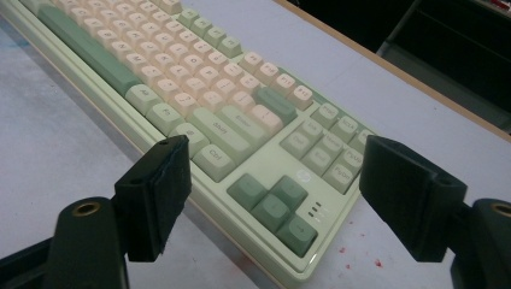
[request] how wide is the Ctrl key seen at (x=211, y=159), more than 4 centimetres? Answer yes or no.
[reply] No.
[request] Using depth, how far is the Ctrl key seen at (x=211, y=159) from the keyboard seen at (x=165, y=72)? A rough figure will do. Say it as you would aloud.
[reply] Nine centimetres.
[request] Give the depth of the keyboard seen at (x=165, y=72) relative to the camera. A rough figure will do. Say it as you would aloud.
[reply] Twenty-one centimetres.
